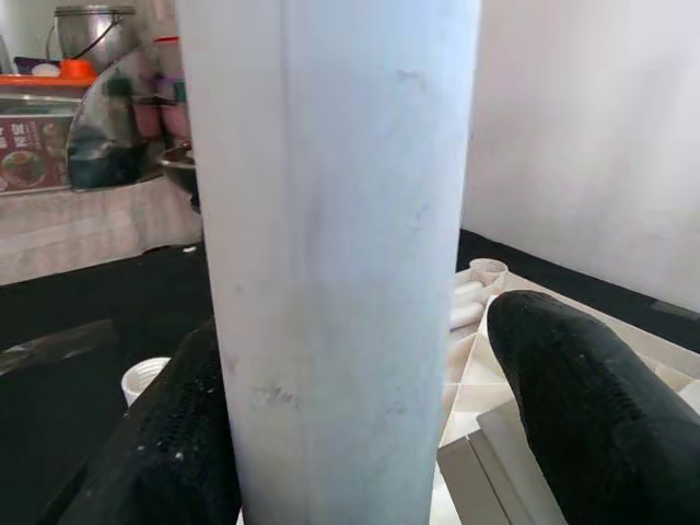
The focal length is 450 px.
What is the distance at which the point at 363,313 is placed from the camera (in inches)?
2.24

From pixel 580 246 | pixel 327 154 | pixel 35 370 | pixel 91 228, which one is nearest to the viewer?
pixel 327 154

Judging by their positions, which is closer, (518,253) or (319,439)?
(319,439)

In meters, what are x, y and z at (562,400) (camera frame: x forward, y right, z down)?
(0.068, 0.033, 0.021)

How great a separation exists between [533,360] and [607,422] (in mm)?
17

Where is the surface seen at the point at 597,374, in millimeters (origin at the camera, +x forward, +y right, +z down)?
(64, 36, 16)

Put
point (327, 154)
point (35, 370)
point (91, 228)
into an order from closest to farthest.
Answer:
1. point (327, 154)
2. point (35, 370)
3. point (91, 228)

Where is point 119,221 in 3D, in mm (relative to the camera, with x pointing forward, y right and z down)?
(1110, -587, -108)

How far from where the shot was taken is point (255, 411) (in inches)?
2.44

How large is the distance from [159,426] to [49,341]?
630 mm

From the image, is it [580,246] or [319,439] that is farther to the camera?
[580,246]

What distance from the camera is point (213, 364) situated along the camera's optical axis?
71 mm

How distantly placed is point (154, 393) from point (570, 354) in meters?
0.064

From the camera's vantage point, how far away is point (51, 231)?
1032 millimetres

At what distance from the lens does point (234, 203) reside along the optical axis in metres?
0.058

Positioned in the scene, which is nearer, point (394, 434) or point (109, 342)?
point (394, 434)

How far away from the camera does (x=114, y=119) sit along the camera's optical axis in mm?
1063

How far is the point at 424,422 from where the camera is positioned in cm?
6.7

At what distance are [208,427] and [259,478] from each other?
0.011m

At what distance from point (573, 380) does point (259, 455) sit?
0.158 feet

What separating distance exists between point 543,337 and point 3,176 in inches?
47.80

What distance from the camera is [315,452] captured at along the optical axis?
0.201 feet

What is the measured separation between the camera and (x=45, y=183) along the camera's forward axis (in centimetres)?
100.6
